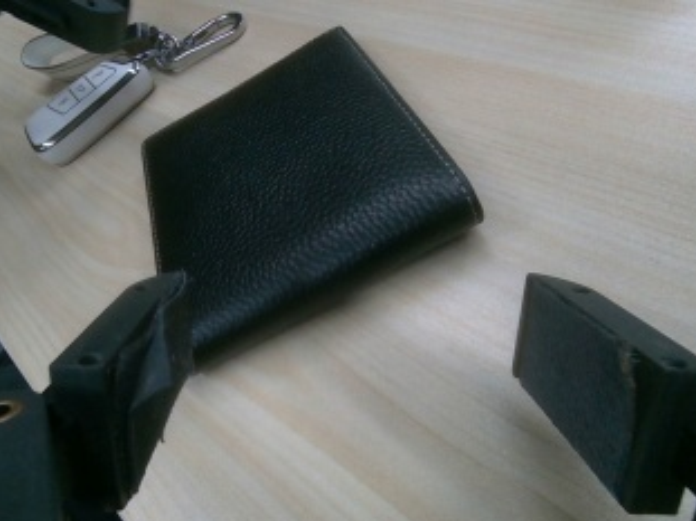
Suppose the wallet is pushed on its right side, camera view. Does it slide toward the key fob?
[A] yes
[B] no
A
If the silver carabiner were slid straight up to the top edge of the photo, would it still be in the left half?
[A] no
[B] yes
B
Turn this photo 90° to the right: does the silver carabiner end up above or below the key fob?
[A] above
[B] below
B
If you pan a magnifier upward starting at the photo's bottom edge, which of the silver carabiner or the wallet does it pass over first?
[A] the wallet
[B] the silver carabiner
A
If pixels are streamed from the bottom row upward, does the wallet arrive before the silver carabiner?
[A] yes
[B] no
A
